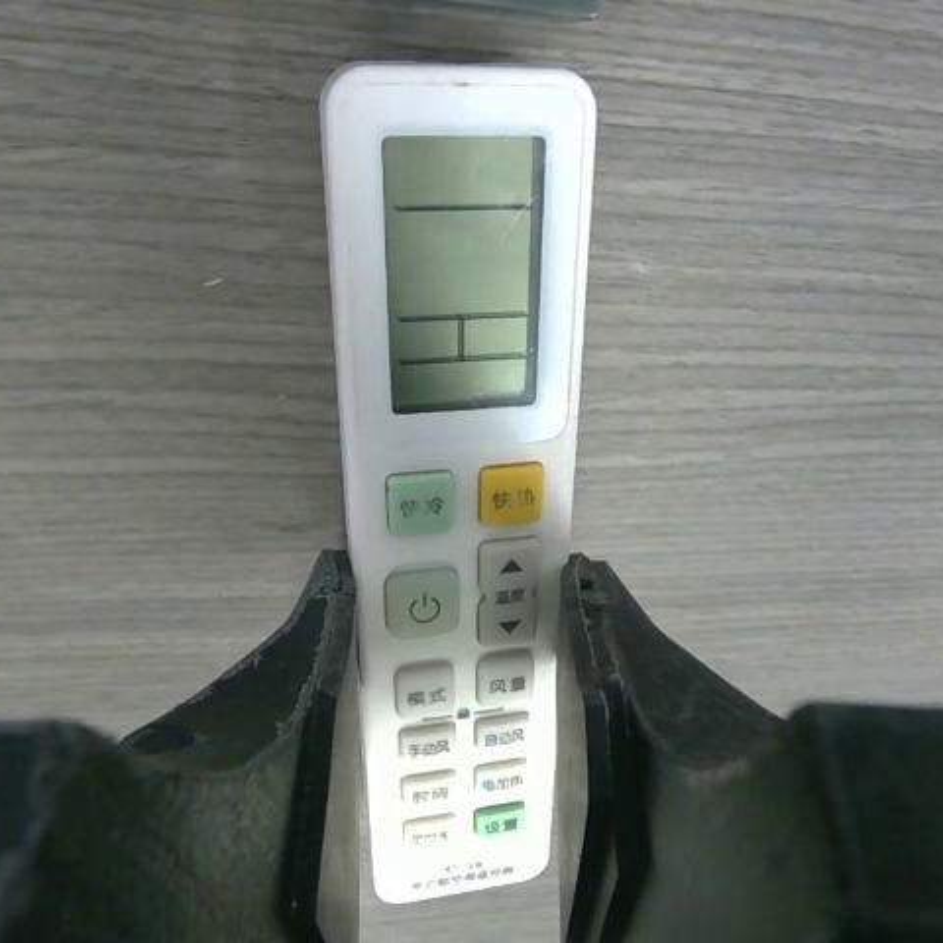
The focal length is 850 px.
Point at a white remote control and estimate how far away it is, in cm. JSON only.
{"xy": [456, 142], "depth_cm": 10.9}
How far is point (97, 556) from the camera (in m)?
0.150
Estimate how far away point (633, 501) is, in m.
0.169
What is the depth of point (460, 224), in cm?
11.3
